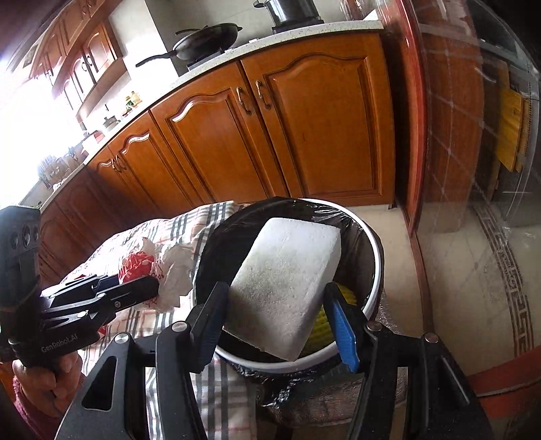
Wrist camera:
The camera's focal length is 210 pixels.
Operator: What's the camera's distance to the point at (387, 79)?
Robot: ~412 mm.
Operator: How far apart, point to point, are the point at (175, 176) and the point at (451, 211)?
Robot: ~1030 mm.
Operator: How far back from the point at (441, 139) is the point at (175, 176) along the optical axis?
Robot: ~554 mm.
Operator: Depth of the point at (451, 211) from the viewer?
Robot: ~331 mm.
